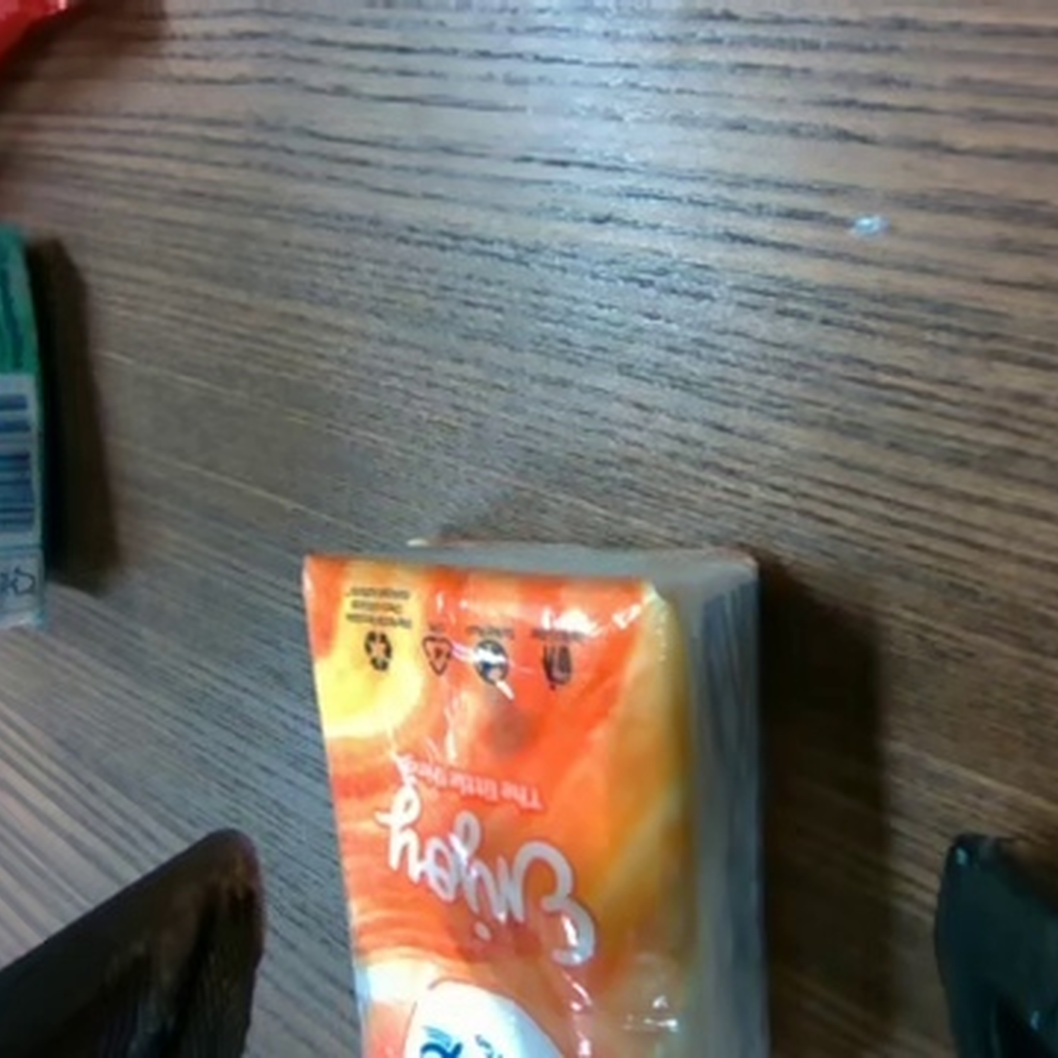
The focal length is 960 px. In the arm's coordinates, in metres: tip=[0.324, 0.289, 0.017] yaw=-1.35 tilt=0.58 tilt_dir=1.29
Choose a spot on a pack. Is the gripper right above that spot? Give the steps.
Pack: pixel (536, 794)
Where the gripper would land: (597, 877)
Offset right in the image ~ -0.008 m
Offset up in the image ~ 0.007 m
Image right, in the arm's axes = (cos(yaw), sin(yaw)) = (cos(-1.35), sin(-1.35)) = (0.219, -0.976)
Image up, in the arm's axes = (-sin(yaw), cos(yaw)) = (0.976, 0.219)
Move = offset right * image right + offset up * image up = -0.008 * (0.219, -0.976) + 0.007 * (0.976, 0.219) = (0.005, 0.009) m
New position = tip + move = (0.324, 0.289) + (0.005, 0.009) = (0.329, 0.298) m
Length of the move = sqrt(0.005**2 + 0.009**2) = 0.010 m
Lined up (within 0.02 m)? 0.010 < 0.02, so yes
